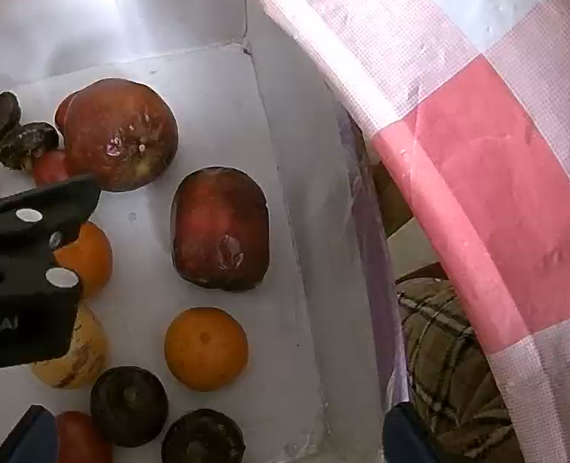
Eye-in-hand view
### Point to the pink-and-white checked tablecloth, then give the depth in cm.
(551,98), 8 cm

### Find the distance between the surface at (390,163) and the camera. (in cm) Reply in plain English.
The depth at the surface at (390,163) is 11 cm.

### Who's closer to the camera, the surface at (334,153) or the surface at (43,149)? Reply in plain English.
Between the surface at (334,153) and the surface at (43,149), the one that comes first in depth is the surface at (334,153).

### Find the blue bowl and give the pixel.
I can't spot any blue bowl.

